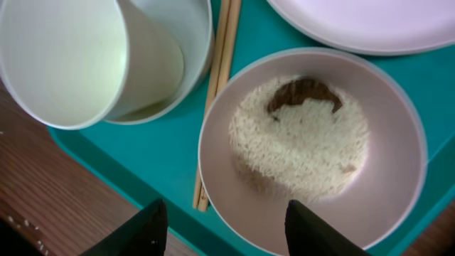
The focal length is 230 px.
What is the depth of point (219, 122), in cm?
14.9
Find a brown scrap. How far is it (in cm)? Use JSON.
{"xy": [304, 94], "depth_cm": 14.7}
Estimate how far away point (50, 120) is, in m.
0.107
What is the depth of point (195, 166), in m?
0.191
